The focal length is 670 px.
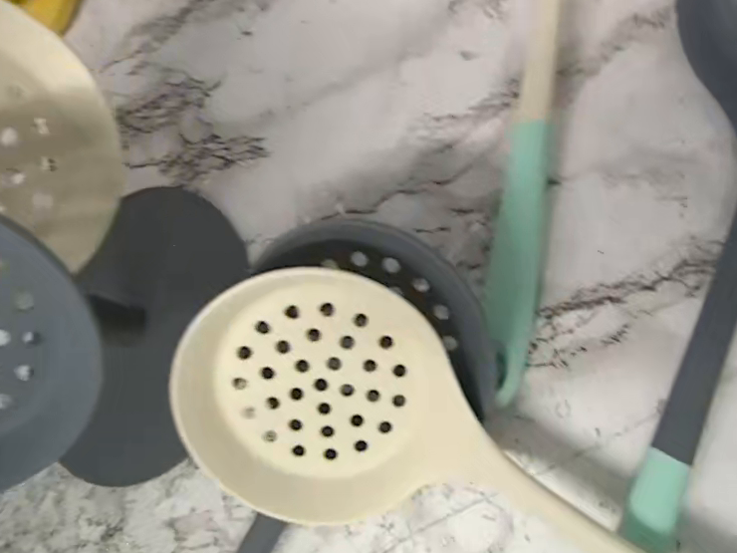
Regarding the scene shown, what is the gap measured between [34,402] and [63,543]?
16.4 centimetres

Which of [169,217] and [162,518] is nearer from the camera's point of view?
[162,518]

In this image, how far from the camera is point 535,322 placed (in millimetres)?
270

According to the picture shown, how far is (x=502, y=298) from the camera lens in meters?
0.265

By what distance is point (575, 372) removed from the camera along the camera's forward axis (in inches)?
10.19

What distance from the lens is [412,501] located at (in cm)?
27.8

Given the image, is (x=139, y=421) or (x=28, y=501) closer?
(x=139, y=421)

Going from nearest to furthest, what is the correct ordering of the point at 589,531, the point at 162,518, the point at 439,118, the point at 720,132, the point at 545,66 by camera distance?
the point at 589,531 < the point at 720,132 < the point at 545,66 < the point at 439,118 < the point at 162,518

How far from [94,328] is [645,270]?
0.195 m

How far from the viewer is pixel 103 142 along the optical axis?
0.260 meters

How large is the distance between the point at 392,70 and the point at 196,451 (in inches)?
7.35

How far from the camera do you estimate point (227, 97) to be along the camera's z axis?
0.379m

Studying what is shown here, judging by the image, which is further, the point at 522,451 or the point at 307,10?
the point at 307,10

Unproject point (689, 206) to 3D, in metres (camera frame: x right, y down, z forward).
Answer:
(0.128, -0.026, 0.250)

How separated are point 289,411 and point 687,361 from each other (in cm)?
15.1

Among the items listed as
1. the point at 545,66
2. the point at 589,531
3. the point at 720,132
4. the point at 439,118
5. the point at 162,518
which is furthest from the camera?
the point at 162,518

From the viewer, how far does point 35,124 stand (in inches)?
9.91

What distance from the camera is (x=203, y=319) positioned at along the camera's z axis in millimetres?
247

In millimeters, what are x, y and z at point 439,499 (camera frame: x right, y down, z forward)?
(30, 82, 273)

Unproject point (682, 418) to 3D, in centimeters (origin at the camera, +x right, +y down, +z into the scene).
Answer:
(11.0, 4.6, 22.3)

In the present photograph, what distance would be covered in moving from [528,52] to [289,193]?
0.442 ft

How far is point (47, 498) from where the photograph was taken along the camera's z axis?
14.58 inches

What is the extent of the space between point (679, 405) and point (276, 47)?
0.881ft
